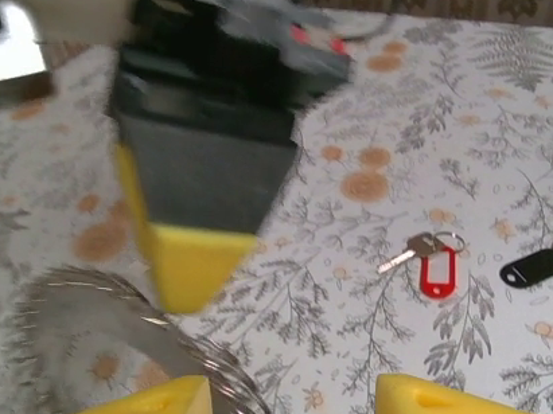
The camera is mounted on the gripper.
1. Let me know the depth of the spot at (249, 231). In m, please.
0.170m or so.
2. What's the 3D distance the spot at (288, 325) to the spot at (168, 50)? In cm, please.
About 22.1cm.
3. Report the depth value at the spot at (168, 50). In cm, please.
The spot at (168, 50) sits about 16.8cm away.
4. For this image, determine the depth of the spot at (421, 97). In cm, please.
The camera is 53.2cm from the spot at (421, 97).
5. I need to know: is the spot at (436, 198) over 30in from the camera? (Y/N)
N
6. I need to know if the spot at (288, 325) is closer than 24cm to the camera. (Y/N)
N
